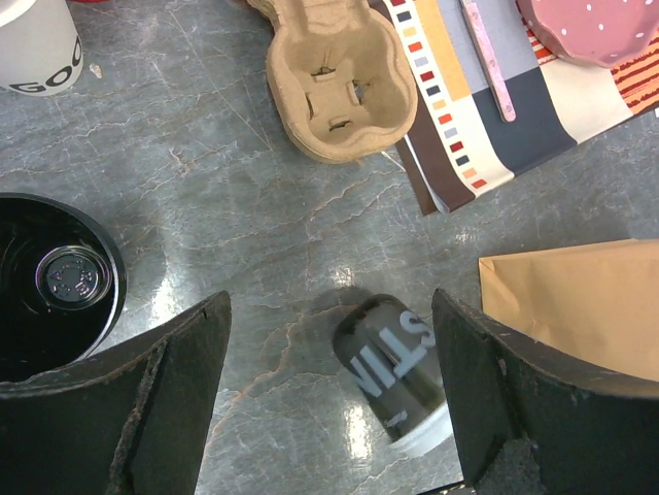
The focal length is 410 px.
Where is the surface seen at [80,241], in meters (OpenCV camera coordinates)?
(-0.172, -0.005, 0.271)

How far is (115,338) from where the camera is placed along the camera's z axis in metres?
0.295

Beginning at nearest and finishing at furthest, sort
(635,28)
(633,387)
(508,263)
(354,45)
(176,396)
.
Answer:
1. (633,387)
2. (176,396)
3. (354,45)
4. (508,263)
5. (635,28)

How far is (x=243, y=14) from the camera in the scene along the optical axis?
1.061 feet

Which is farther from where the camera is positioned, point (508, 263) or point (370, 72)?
point (508, 263)

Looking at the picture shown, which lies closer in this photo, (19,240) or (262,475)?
(19,240)

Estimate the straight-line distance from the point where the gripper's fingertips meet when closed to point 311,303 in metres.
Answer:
0.193

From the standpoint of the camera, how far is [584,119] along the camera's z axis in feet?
1.402

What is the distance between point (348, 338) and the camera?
1.009 feet

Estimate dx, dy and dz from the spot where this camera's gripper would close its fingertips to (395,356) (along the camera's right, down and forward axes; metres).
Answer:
(0.042, 0.054, 0.122)

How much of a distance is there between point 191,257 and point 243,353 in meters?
0.086

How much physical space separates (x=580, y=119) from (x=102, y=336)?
1.560 feet

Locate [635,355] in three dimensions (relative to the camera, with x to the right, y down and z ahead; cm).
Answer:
(18.4, 6.5, 24.5)

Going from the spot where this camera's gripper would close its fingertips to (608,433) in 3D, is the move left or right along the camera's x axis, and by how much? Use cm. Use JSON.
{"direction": "right", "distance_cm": 3.9}

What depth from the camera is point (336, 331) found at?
1.112 feet

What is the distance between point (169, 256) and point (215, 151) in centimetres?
8.9

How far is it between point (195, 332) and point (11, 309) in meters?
0.200

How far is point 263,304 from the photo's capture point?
1.073 ft

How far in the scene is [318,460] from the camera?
1.116ft

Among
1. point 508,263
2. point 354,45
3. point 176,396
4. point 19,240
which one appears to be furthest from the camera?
point 508,263

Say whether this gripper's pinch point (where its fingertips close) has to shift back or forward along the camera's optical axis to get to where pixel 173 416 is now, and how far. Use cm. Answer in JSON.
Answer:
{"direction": "back", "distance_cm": 5.3}

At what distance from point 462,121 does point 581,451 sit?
0.367 m

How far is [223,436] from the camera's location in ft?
1.040

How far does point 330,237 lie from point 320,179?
4.9cm

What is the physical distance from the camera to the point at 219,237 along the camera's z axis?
0.317 meters

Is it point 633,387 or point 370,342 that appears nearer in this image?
point 633,387

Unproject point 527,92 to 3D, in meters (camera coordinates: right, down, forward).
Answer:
(0.195, -0.159, 0.407)
